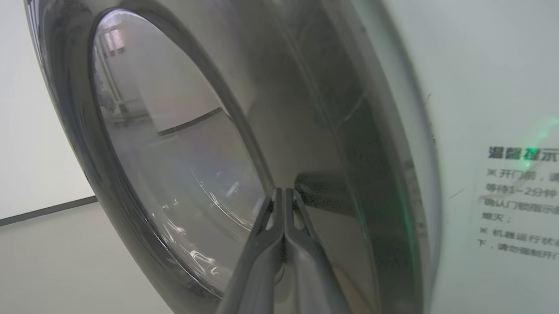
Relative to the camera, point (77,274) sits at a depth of 848 millimetres.
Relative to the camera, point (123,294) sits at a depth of 733 millimetres.
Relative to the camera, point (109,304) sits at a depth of 705 millimetres.
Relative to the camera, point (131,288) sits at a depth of 744 millimetres.
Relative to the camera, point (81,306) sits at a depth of 715 millimetres.
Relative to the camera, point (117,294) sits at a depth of 739 millimetres.
